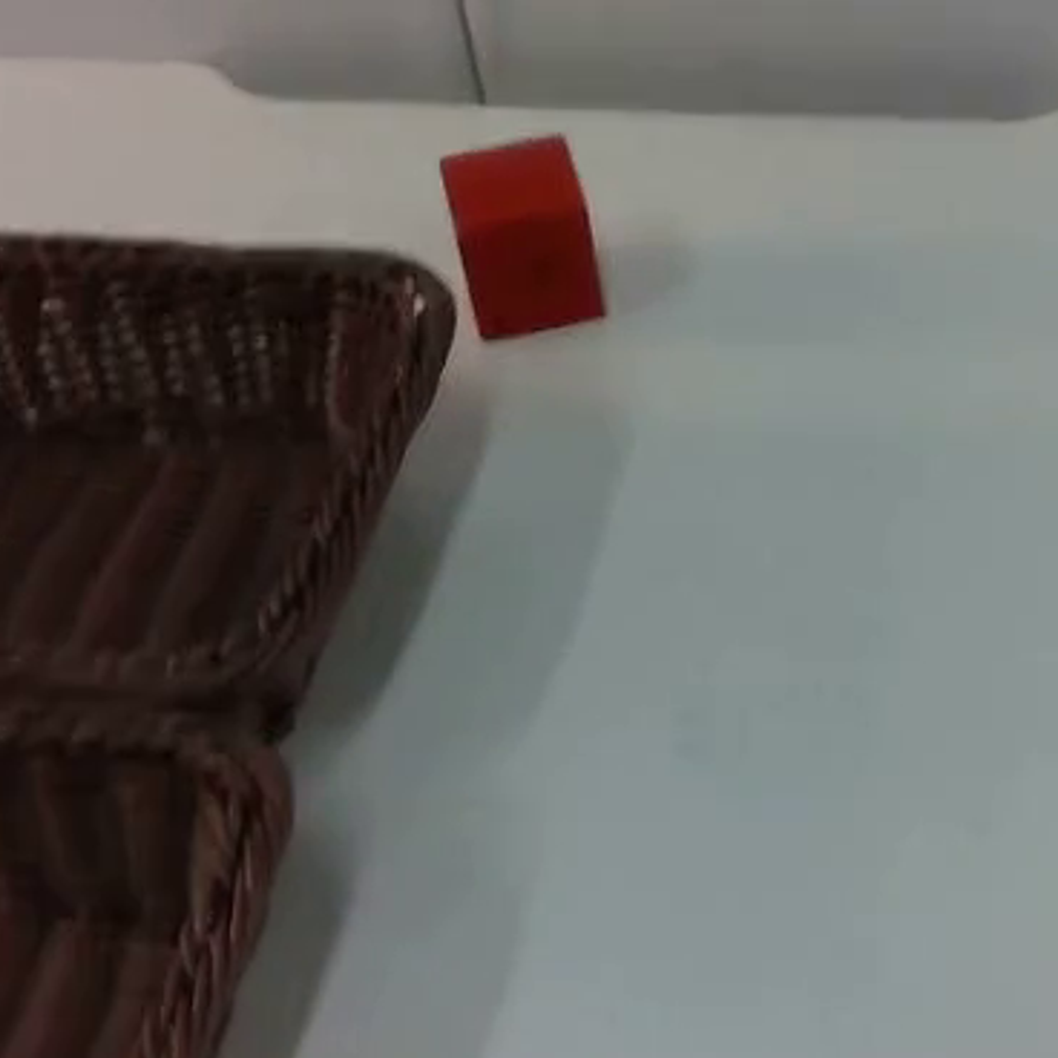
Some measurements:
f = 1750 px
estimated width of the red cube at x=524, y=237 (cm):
4.9
